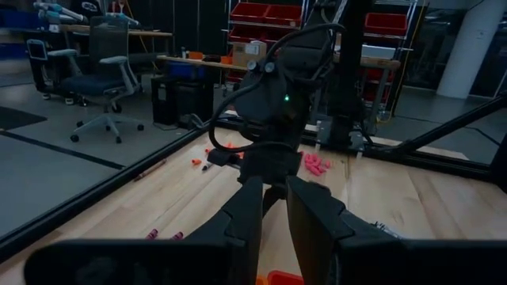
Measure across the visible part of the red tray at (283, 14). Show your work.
Actual size ≈ 48.0 cm
Edges: (265, 14), (300, 16)
Size in the image = √((300 - 265)² + (16 - 14)²) = 35 px
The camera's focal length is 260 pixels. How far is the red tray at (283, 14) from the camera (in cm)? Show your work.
Distance from the camera = focal length · actual size / size in the image = 260 · 48.0 / 35 = 356.6 cm
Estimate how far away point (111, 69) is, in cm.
253.8
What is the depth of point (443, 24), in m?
4.714
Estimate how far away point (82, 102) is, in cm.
358.0
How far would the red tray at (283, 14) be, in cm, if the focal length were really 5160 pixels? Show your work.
Distance from the camera = focal length · actual size / size in the image = 5160 · 48.0 / 35 = 7076.6 cm
